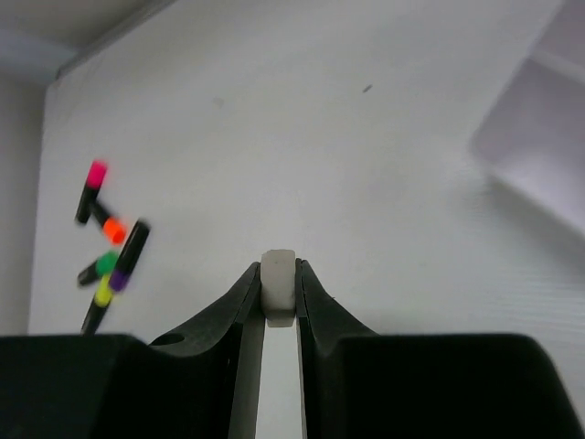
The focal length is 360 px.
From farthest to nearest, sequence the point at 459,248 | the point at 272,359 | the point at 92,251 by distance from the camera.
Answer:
1. the point at 92,251
2. the point at 272,359
3. the point at 459,248

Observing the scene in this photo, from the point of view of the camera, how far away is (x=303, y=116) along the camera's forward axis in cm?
33.4

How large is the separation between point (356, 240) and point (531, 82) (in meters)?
0.161

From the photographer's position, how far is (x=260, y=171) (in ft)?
1.186

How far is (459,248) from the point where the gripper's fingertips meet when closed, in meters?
0.155

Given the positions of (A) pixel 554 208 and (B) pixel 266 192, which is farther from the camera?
(B) pixel 266 192

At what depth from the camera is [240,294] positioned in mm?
104

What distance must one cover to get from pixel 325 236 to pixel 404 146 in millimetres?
97

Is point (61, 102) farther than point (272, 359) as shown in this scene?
Yes

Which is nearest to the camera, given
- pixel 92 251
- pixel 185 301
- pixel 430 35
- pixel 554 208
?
pixel 554 208

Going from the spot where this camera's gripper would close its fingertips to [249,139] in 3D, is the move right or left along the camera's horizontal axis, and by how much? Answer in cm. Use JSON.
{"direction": "left", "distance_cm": 4.0}

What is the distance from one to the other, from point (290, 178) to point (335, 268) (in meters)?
0.095

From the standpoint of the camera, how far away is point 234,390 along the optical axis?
69 mm

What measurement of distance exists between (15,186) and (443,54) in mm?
796

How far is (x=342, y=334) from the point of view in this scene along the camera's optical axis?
0.076 meters

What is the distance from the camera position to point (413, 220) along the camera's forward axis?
269 millimetres

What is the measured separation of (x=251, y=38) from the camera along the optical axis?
38.3cm

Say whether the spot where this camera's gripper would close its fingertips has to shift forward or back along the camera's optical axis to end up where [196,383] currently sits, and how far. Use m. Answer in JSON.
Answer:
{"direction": "back", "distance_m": 0.101}

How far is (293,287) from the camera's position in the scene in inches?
4.85

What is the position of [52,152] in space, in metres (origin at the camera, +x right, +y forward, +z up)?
(-0.450, 0.666, 0.130)

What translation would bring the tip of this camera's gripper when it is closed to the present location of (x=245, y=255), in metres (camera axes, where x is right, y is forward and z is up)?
(-0.044, 0.215, -0.014)

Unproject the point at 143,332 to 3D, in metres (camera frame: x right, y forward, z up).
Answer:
(-0.190, 0.455, -0.140)

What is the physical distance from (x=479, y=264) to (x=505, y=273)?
0.016 metres

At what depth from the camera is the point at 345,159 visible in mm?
306

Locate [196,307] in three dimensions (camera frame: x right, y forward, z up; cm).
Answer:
(-10.9, 40.1, -9.5)

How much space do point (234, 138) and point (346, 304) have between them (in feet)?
0.689
